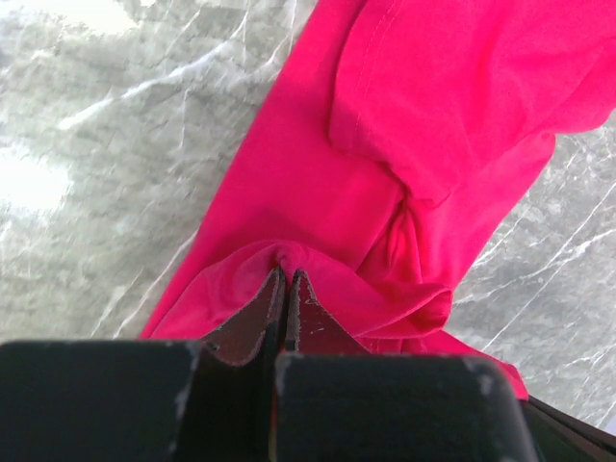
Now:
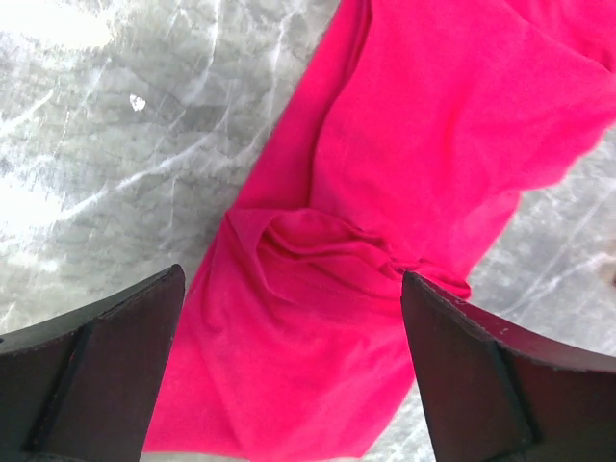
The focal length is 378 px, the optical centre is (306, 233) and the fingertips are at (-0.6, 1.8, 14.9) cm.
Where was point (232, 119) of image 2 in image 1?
[251, 27]
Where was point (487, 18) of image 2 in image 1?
out of view
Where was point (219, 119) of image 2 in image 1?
[237, 26]
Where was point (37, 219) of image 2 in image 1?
[34, 126]
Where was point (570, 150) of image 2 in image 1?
[613, 91]
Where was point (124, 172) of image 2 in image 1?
[131, 79]
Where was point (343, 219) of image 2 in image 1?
[365, 150]
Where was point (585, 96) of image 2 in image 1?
out of view
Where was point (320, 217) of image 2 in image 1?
[342, 145]
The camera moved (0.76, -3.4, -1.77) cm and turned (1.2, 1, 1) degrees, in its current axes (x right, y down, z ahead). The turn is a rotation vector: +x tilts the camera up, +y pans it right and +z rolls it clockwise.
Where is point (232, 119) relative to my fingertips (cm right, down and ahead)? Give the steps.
In image 1: (251, 27)
Lens distortion: small
With the camera's turn undone = (251, 27) rotated by (-1.2, -1, -1) degrees = (241, 38)
Disparity in y = 38 - 119 = -81 px
Pixels from centre = 38 - 233 = -195 px
Depth = (focal length * move down - pixels from centre * move ahead) / disparity = (378 * (-3.4) - (-195) * (-1.77)) / (-81) = (-1285.2 - 345.15) / (-81) = -1630.35 / (-81) = 20.1 cm
Right of the camera = (x - centre x) * depth / focal length = (232 - 306) * 20.1 / 378 = -3.9 cm
Down from the camera = (y - centre y) * depth / focal length = (119 - 233) * 20.1 / 378 = -6.1 cm
Offset = (right, down, depth) - fingertips = (-3.9, -6.1, 20.1) - (-0.6, 1.8, 14.9) = (-3.3, -7.9, 5.2) cm
Would the fingertips close on that exact spot? no
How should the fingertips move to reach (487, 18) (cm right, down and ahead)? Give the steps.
In image 1: out of view, so can't triangulate
Depth by eye ~ 22.4 cm
Right of the camera ~ 10.9 cm
Down from the camera ~ -12.9 cm
Offset = (right, down, depth) - fingertips = (10.9, -12.9, 22.4) - (-0.6, 1.8, 14.9) = (11.5, -14.7, 7.5) cm
Would the fingertips close on that exact spot? no
